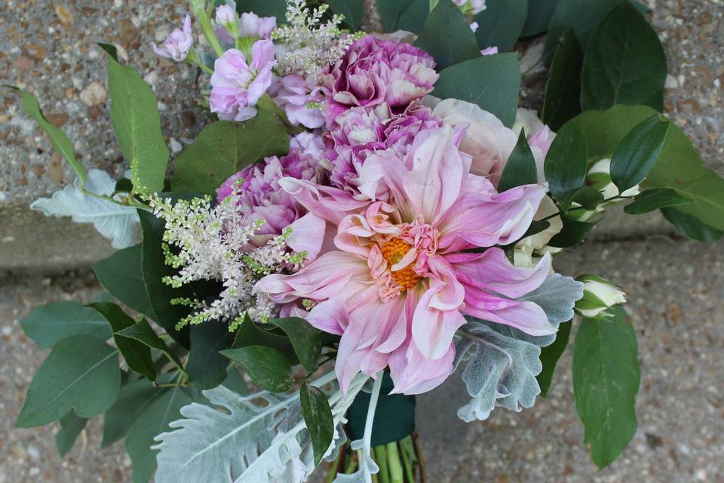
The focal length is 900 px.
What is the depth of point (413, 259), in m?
0.46
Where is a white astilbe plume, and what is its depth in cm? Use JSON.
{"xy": [222, 257], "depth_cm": 46.2}
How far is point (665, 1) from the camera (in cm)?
61.9
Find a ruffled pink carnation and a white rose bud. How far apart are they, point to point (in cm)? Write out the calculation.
Ruffled pink carnation: pixel (378, 77), depth: about 47.2 cm
White rose bud: pixel (597, 296), depth: about 49.6 cm
Difference across the image: about 16.8 cm
Depth difference = 49.6 - 47.2 = 2.4 cm
Distance = sqrt(difference across the image^2 + depth difference^2) = sqrt(16.8^2 + 2.4^2) = 17.0 cm
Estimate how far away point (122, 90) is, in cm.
50.9
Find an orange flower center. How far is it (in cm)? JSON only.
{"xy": [394, 257], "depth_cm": 46.9}
